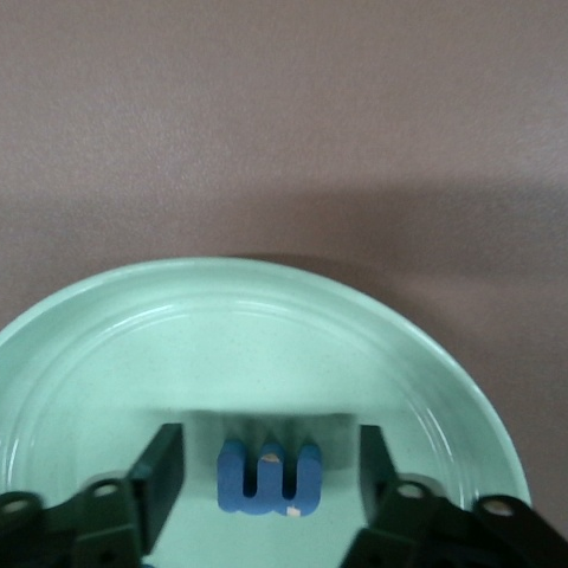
To bring the tool in line with the green plate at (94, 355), nudge it left.
The camera's distance to the green plate comes out to 6 in.
